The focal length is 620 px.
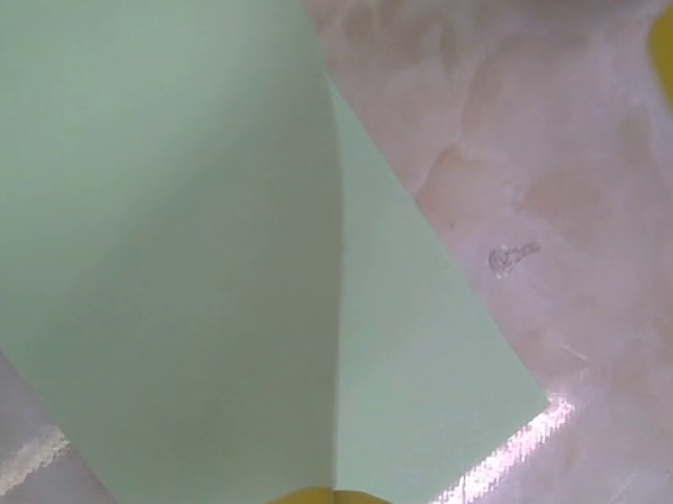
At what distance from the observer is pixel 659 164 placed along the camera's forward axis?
164 millimetres

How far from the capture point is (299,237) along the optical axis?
14.3cm

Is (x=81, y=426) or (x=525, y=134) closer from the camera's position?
(x=81, y=426)

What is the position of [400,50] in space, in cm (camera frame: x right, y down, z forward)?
(1.5, -4.8, 15.2)

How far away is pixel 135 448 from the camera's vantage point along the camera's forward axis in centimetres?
13.2

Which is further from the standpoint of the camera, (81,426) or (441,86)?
(441,86)

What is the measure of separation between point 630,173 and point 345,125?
0.251ft

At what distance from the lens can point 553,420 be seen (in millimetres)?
153

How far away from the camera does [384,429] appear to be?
144 millimetres

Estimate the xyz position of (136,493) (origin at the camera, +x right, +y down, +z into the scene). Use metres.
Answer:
(-0.044, 0.054, 0.132)

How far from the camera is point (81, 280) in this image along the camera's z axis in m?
0.13

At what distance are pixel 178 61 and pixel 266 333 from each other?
0.06 meters

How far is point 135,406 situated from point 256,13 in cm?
9.4

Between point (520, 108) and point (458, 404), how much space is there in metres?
0.08

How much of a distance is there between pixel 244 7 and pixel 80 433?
103 millimetres

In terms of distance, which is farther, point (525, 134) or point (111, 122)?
point (525, 134)

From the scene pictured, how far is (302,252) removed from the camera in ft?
0.47

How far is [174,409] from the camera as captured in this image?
13.5cm

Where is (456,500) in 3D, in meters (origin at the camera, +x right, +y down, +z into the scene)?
(0.029, 0.061, 0.146)

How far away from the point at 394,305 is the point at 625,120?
7.9 cm

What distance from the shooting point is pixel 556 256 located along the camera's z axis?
0.16 meters
